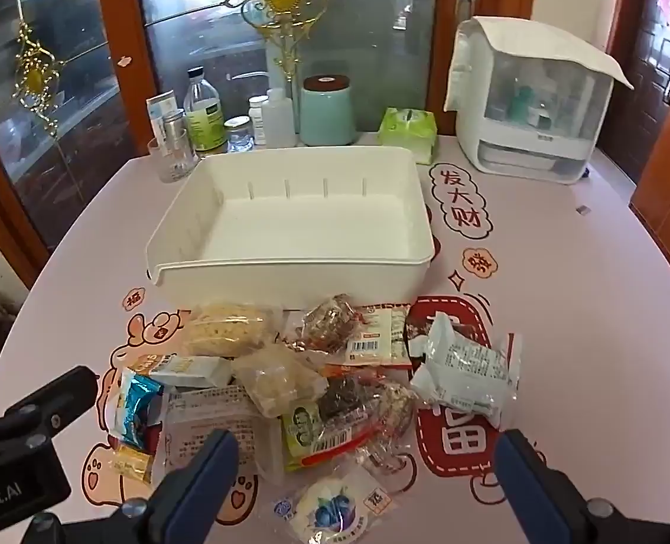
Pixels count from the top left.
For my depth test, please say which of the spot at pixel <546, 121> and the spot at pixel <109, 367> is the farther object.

spot at pixel <546, 121>

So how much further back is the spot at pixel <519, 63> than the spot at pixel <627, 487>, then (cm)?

24

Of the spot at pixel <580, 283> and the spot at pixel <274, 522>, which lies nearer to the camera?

spot at pixel <274, 522>

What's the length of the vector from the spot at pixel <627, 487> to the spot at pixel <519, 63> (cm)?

62

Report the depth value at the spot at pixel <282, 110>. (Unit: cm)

65

